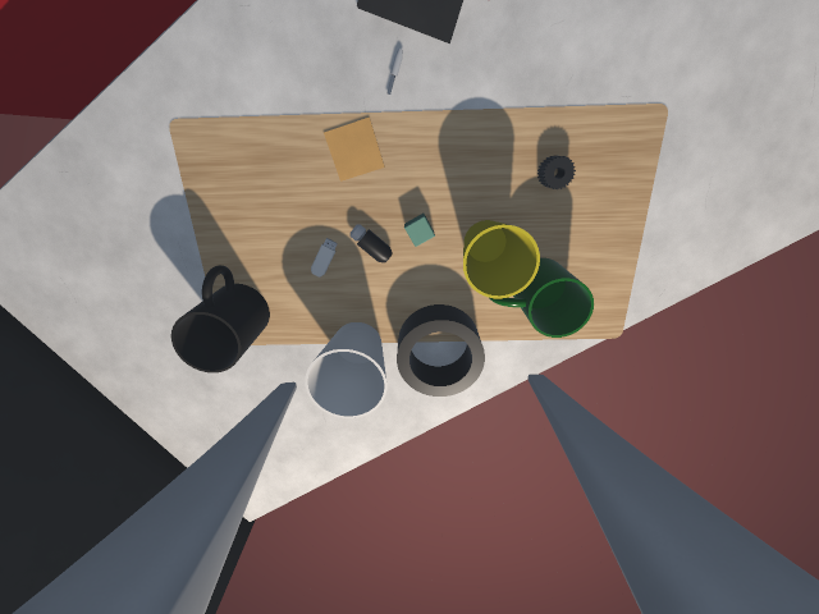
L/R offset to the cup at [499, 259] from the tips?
right by 10.9 cm

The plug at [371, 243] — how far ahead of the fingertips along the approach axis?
29.8 cm

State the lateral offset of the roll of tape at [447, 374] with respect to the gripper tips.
right by 5.2 cm

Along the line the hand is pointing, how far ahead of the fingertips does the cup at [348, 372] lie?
30.0 cm

